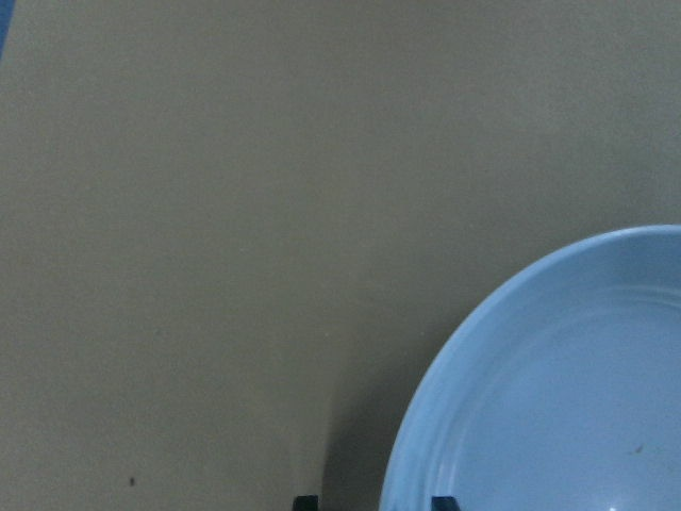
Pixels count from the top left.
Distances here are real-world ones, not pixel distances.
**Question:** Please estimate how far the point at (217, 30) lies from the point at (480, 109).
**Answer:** 101 millimetres.

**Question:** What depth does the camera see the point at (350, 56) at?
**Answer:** 183 millimetres.

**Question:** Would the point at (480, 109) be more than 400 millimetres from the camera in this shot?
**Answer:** No.

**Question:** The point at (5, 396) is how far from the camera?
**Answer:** 154 millimetres.

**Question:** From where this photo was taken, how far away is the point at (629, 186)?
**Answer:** 190 millimetres.

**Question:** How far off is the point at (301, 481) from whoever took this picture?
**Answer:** 162 millimetres.

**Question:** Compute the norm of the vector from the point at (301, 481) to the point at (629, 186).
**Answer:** 162 millimetres.

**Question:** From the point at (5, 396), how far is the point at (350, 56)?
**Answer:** 163 millimetres.

